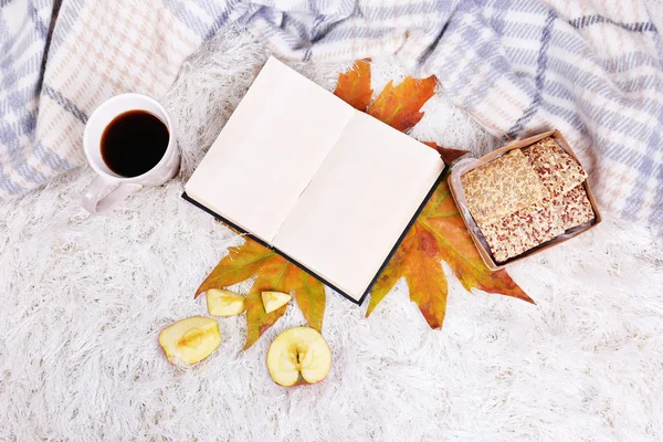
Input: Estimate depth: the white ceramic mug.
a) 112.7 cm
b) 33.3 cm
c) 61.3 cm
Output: c
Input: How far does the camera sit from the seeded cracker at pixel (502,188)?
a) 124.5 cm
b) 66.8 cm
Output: b
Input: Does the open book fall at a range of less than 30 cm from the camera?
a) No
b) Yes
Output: a
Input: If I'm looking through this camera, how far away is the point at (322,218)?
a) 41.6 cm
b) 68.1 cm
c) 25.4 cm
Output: b
